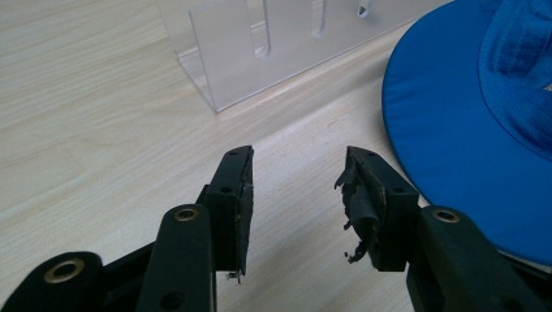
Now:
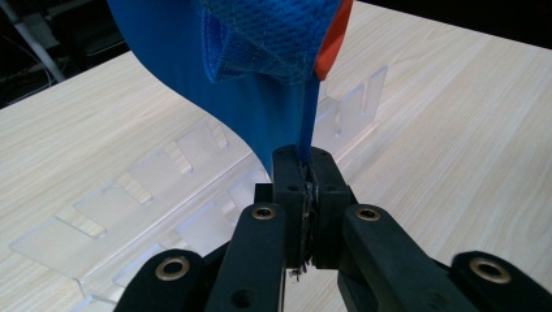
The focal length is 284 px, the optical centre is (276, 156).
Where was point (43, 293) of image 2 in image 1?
[142, 63]
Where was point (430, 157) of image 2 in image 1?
out of view
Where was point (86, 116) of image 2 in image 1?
out of view
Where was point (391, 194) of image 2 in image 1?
hidden
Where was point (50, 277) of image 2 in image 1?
[147, 53]
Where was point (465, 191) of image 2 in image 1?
out of view
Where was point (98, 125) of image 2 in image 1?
out of view
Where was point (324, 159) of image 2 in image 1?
on the gripper
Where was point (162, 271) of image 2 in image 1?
on the gripper
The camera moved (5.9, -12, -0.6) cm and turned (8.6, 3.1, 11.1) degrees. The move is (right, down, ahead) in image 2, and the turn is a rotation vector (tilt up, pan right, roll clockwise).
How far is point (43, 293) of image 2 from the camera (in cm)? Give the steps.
Match in image 1: (142, 63)
Lens distortion: small
With the camera's turn undone = (142, 63) rotated by (-8.6, -3.1, -11.1) degrees = (116, 135)
Parallax in y = 135 - 293 = -158 px
Pixels from centre = 135 - 156 = -21 px
Depth = (focal length * move down - pixels from centre * move ahead) / parallax = (284 * (-12) - (-21) * (-0.6)) / (-158) = (-3408 - 12.6) / (-158) = -3420.6 / (-158) = 21.6 cm
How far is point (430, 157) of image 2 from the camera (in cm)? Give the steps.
Match in image 1: out of view, so can't triangulate
Depth ≈ 26.6 cm
